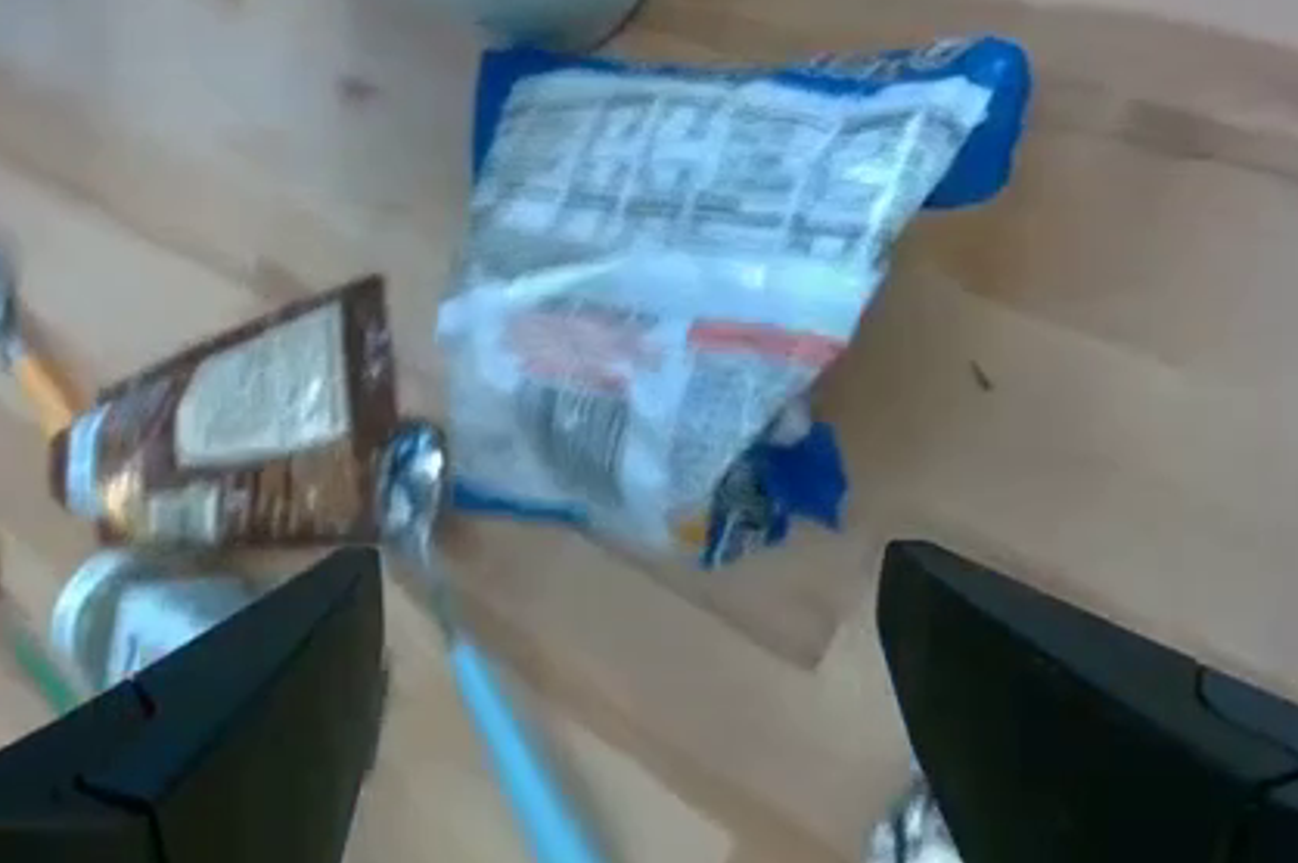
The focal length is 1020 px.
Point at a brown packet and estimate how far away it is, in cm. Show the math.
Location: (222, 451)
Edge pixels: (219, 335), (227, 543)
Size in the image = √((227 − 219)² + (543 − 335)²) = 208 px
True size ≈ 6.9 cm
Depth = focal length × true size ÷ size in the image = 1020 × 6.9 ÷ 208 = 33.8 cm
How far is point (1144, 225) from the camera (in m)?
0.189
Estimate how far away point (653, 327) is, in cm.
18.1
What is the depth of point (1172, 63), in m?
0.187
